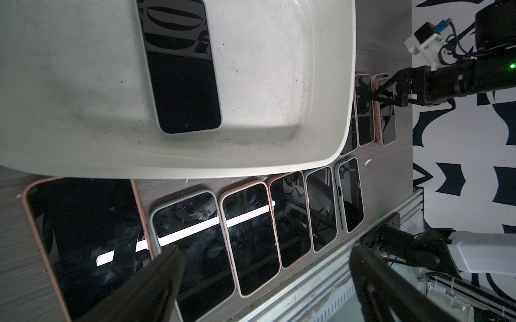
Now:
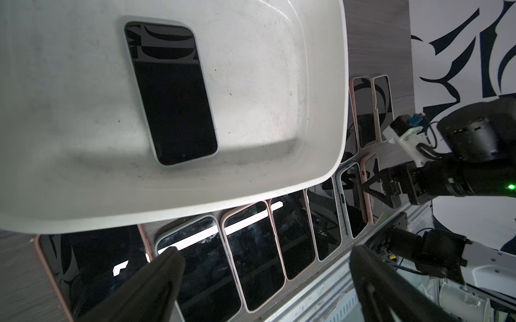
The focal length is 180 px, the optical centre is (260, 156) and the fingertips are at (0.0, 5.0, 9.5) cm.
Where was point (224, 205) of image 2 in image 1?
[227, 173]
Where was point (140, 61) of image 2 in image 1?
[147, 32]
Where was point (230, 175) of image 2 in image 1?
[232, 152]
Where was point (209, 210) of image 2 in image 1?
[211, 179]
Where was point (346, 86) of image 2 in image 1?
[352, 74]
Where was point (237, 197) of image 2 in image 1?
[240, 167]
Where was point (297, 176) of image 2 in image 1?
[300, 157]
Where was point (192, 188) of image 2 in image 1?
[194, 158]
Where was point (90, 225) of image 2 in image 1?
[87, 173]
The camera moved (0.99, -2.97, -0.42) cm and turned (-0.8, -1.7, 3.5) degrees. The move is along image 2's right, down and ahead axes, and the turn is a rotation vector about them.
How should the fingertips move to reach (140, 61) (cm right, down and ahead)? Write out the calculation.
Match in image 1: (147, 32)
Lens distortion: small, but non-square pixels can throw off triangulation
Depth by eye ≈ 19.5 cm
Right of the camera ≈ -13.0 cm
Down from the camera ≈ -9.6 cm
From the fingertips = (right, down, depth) - fingertips = (-13.0, -9.6, 19.5) - (0.0, 5.0, 9.5) = (-13.0, -14.6, 10.0) cm
Would the fingertips close on that exact spot? no
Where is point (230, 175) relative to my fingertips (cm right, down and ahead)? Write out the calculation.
Match in image 1: (232, 152)
Lens distortion: small, but non-square pixels can throw off triangulation
Depth by eye ≈ 24.5 cm
Right of the camera ≈ -4.0 cm
Down from the camera ≈ 2.4 cm
From the fingertips = (right, down, depth) - fingertips = (-4.0, 2.4, 24.5) - (0.0, 5.0, 9.5) = (-4.0, -2.6, 15.0) cm
Would the fingertips close on that exact spot? no
